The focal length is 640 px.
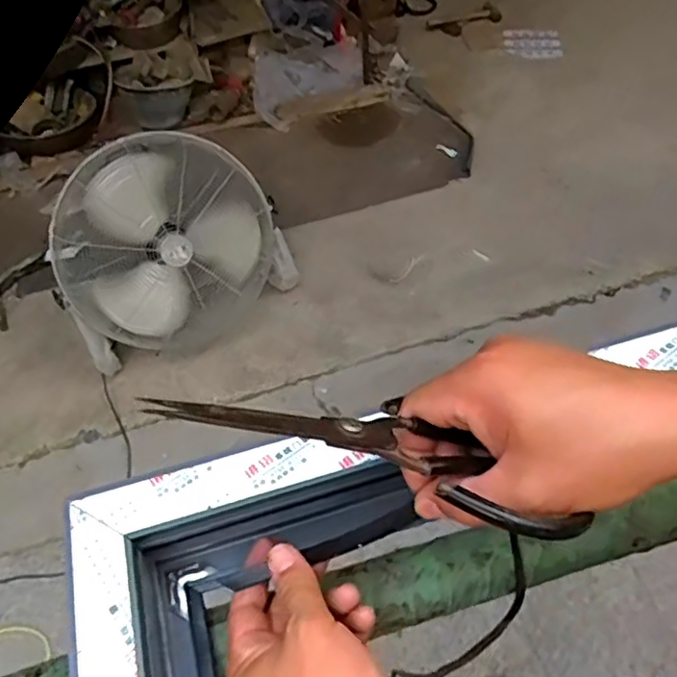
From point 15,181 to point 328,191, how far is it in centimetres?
118.5

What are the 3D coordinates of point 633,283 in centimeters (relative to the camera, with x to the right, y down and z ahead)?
(93.0, -17.4, 200.7)

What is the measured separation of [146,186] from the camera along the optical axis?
161.9 cm

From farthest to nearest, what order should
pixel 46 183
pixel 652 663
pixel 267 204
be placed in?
pixel 46 183 → pixel 267 204 → pixel 652 663

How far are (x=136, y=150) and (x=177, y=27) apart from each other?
119.5cm

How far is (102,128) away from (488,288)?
1.65 metres

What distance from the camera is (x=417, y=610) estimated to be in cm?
43.0

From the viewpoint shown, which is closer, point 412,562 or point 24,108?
point 412,562

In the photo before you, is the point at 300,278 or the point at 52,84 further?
the point at 52,84

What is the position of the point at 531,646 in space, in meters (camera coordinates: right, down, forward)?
(0.421, 0.673, 1.389)

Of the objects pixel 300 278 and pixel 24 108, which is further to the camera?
pixel 24 108

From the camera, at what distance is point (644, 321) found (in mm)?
1950

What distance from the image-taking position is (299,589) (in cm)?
37.3

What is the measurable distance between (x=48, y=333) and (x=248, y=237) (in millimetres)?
705

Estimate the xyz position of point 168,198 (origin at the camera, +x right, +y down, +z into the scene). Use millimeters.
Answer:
(-443, -365, 1662)

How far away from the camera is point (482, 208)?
2.30 metres

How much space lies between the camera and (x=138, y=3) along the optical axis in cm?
241.7

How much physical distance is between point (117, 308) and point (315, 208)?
3.453 feet

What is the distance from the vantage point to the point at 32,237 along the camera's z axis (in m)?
2.21

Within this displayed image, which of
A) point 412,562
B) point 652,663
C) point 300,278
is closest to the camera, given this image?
point 412,562

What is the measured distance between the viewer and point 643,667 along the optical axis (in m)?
1.44

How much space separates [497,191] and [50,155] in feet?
5.71

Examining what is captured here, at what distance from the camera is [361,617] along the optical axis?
0.37 metres
